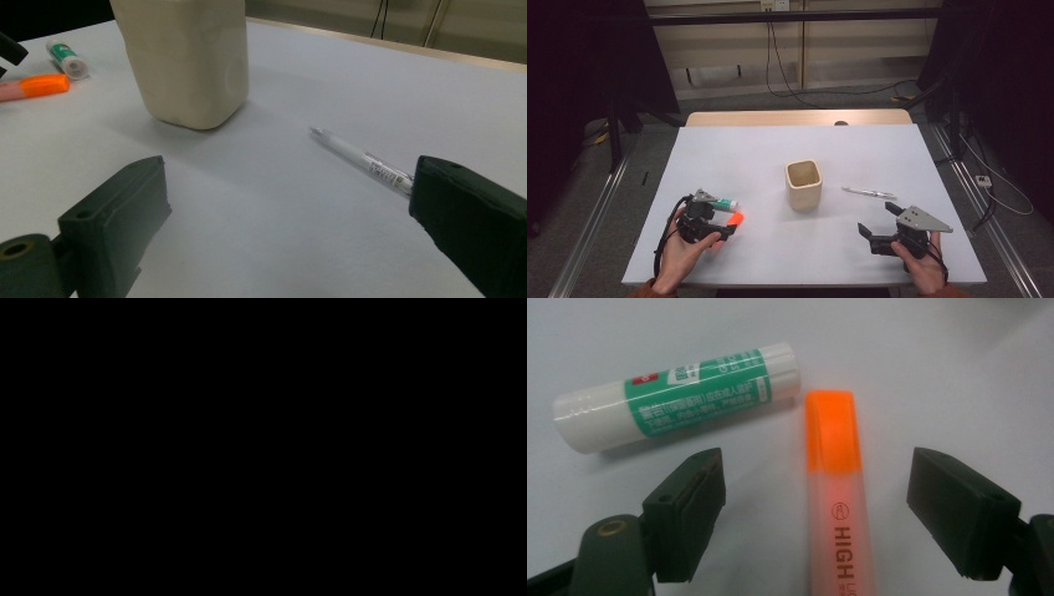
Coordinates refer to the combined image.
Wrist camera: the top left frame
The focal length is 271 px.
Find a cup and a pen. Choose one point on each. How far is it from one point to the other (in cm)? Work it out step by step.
Cup: pixel (183, 59), depth ≈ 18.6 cm
Pen: pixel (364, 160), depth ≈ 19.5 cm
Gap across the image ≈ 14.7 cm
Depth gap = 19.5 − 18.6 = 0.9 cm
Total distance = √(gap across the image² + depth gap²) = √(14.7² + 0.9²) = 14.7 cm
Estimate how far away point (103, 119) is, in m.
0.255
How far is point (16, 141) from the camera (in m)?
0.232
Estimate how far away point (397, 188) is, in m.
0.181
